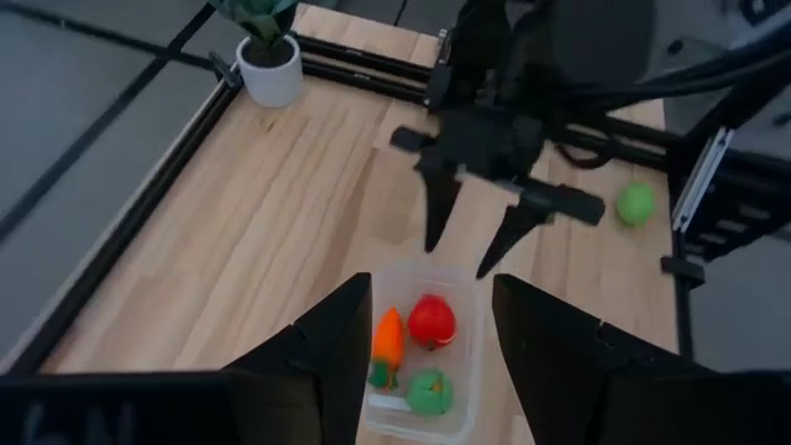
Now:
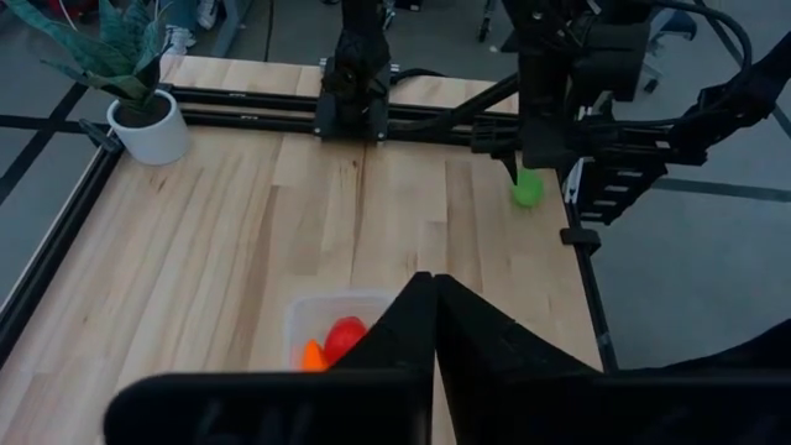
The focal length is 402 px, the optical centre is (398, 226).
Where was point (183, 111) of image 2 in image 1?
[303, 60]
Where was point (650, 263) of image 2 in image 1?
[732, 313]
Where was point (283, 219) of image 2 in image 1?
[378, 183]
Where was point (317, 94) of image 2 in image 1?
[431, 65]
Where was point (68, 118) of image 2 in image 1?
[183, 48]
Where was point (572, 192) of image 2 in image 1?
[684, 219]
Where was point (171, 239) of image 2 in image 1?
[272, 179]
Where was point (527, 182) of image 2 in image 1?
[635, 198]
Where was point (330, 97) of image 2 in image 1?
[447, 69]
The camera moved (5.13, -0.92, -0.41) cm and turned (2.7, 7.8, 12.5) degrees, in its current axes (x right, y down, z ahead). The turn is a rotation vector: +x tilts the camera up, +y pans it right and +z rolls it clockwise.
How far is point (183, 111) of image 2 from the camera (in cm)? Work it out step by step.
Same point in image 1: (303, 60)
Lens distortion: small
With the camera's turn undone = (303, 60) rotated by (-2.7, -7.8, -12.5) degrees = (212, 105)
Parallax in x = 212 − 183 = 29 px
Pixels from centre = 212 − 398 = -186 px
Depth = (focal length × move right − pixels from centre × move ahead) / parallax = (402 × 5.13 − (-186) × (-0.41)) / 29 = (2062.26 − 76.26) / 29 = 1986 / 29 = 68.5 cm
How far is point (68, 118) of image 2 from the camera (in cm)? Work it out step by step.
Same point in image 1: (183, 48)
Lens distortion: small
With the camera's turn undone = (183, 48) rotated by (-2.7, -7.8, -12.5) degrees = (76, 115)
Parallax in x = 76 − 68 = 8 px, too small to triangulate
Depth ≈ 182.2 cm
